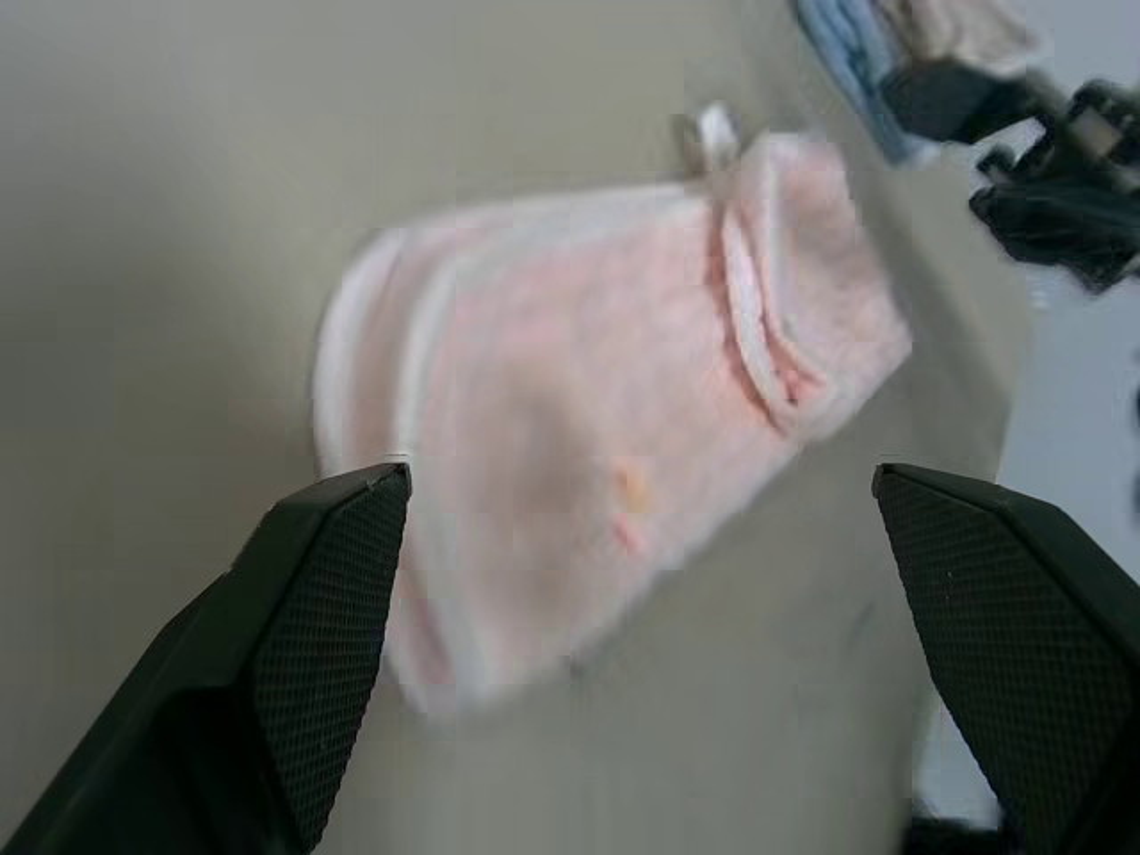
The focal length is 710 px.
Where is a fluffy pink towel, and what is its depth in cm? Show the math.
Location: (592, 369)
Endpoints: (546, 199), (672, 566)
Span in pixels = √((672 − 546)² + (566 − 199)²) = 388 px
True span ≈ 12.3 cm
Distance = focal length × true span ÷ span in pixels = 710 × 12.3 ÷ 388 = 22.5 cm
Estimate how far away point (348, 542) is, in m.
0.079
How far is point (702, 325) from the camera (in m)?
0.255
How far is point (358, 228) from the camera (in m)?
0.177
